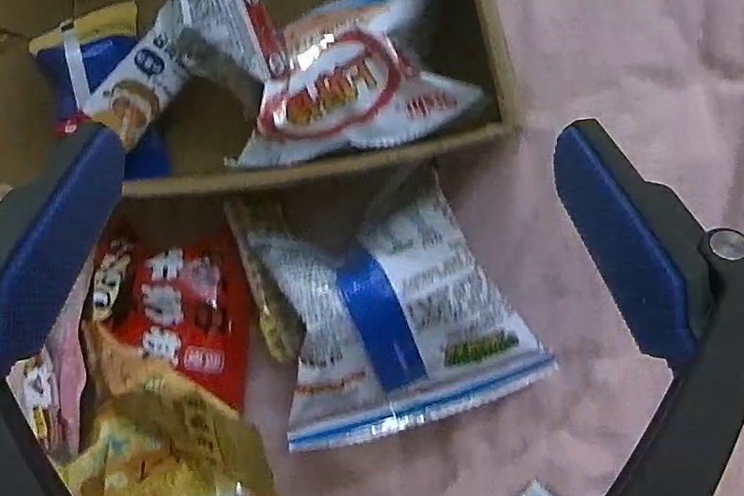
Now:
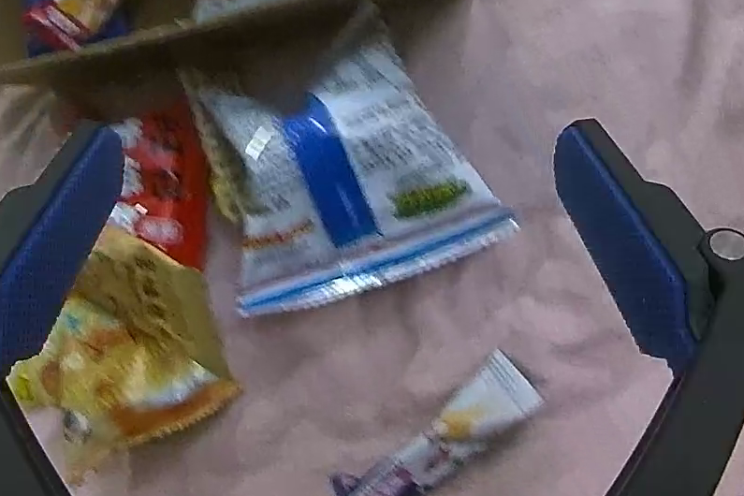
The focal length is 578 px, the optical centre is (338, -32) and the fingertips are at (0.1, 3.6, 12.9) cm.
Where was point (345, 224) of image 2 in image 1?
[397, 372]
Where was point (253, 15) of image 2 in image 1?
[308, 171]
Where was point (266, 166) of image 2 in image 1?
[321, 322]
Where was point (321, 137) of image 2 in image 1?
[377, 296]
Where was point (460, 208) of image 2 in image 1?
[506, 355]
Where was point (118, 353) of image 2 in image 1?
[160, 471]
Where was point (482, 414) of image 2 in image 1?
out of view
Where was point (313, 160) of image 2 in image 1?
[368, 317]
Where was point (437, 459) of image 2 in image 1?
out of view
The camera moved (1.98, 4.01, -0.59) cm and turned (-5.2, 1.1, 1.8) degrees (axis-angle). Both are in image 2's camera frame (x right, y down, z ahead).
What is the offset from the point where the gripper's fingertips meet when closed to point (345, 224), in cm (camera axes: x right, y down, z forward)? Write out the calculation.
In image 1: (397, 372)
Lens distortion: too large to triangulate
Estimated depth ≈ 19.4 cm
Right of the camera ≈ 0.3 cm
Down from the camera ≈ 9.2 cm
Offset = (right, down, depth) − fingertips = (0.3, 9.2, 19.4) − (0.1, 3.6, 12.9) = (0.2, 5.6, 6.5) cm
Between the fingers? no
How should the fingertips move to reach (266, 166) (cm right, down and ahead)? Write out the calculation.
In image 1: (321, 322)
Lens distortion: too large to triangulate
Estimated depth ≈ 19.1 cm
Right of the camera ≈ -2.5 cm
Down from the camera ≈ 6.8 cm
Offset = (right, down, depth) − fingertips = (-2.5, 6.8, 19.1) − (0.1, 3.6, 12.9) = (-2.6, 3.2, 6.2) cm
Between the fingers? no
